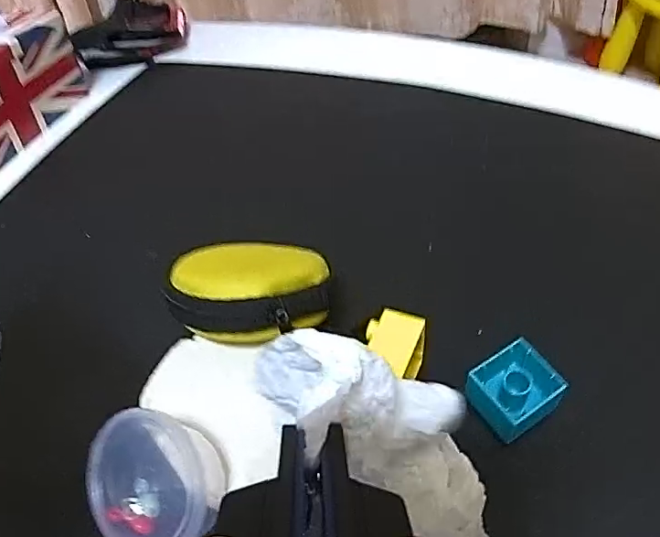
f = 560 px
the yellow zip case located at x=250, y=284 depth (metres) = 0.234
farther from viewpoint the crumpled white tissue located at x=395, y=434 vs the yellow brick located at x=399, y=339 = yellow brick
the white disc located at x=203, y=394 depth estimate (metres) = 0.234
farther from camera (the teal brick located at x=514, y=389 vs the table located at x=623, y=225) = table
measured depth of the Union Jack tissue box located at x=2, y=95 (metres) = 0.403
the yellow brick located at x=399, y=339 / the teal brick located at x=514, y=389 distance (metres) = 0.056
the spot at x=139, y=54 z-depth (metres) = 0.521
